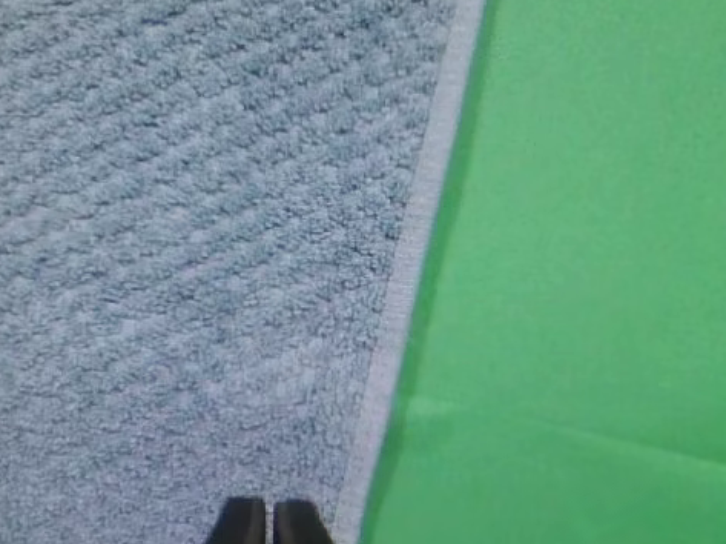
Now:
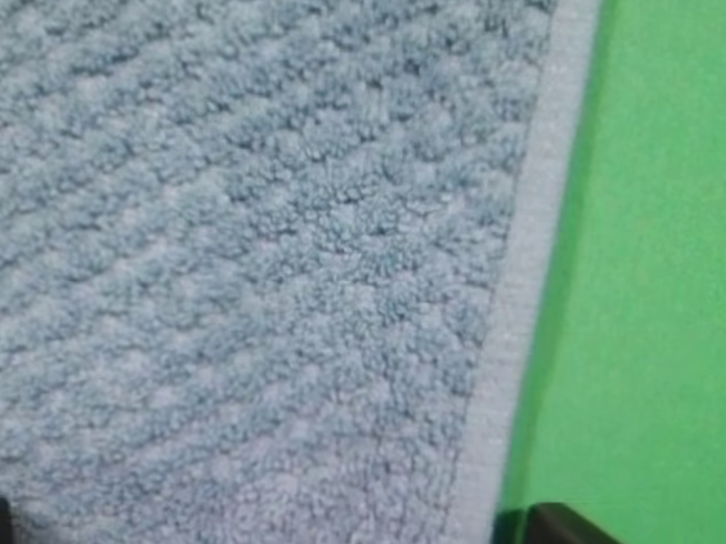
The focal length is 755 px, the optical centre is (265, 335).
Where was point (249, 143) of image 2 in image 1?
[257, 71]
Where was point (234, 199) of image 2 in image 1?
[246, 107]
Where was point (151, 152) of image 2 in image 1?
[192, 76]
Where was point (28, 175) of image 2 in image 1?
[111, 89]
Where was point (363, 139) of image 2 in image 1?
[331, 70]
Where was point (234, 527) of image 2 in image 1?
[241, 324]
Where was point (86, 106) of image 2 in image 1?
[150, 45]
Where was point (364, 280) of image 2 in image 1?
[330, 162]
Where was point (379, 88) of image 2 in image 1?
[343, 37]
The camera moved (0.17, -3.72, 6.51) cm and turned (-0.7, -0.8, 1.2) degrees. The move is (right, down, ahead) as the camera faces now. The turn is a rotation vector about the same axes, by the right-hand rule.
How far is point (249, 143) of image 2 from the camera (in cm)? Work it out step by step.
Match in image 1: (257, 71)
Lens distortion: small
Without the rotation = (257, 71) rotated by (0.7, 0.8, -1.2) degrees = (262, 61)
Disparity in y = 61 - 143 = -82 px
Pixels from centre = 61 - 335 = -274 px
Depth = (focal length × move down - pixels from centre × move ahead) / disparity = (755 × (-3.72) - (-274) × 6.51) / (-82) = (-2808.6 - (-1783.74)) / (-82) = -1024.86 / (-82) = 12.5 cm
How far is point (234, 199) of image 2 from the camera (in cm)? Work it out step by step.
Match in image 1: (246, 107)
Lens distortion: small
Without the rotation = (246, 107) rotated by (0.7, 0.8, -1.2) degrees = (252, 97)
Disparity in y = 97 - 199 = -102 px
Pixels from centre = 97 - 335 = -238 px
Depth = (focal length × move down - pixels from centre × move ahead) / disparity = (755 × (-3.72) - (-238) × 6.51) / (-102) = (-2808.6 - (-1549.38)) / (-102) = -1259.22 / (-102) = 12.3 cm
